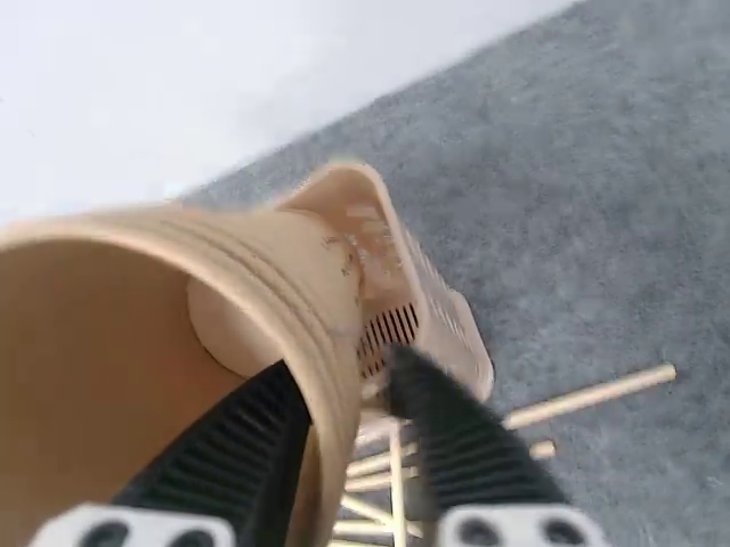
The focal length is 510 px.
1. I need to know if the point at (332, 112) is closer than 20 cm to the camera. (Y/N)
N
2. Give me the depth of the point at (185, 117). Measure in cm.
33.3 cm, roughly.
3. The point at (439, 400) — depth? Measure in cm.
Around 10.8 cm.
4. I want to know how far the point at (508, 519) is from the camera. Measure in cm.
It's 7.8 cm away.
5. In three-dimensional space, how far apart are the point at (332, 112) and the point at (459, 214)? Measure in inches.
They're about 4.8 in apart.
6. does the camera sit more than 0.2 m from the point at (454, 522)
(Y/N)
N
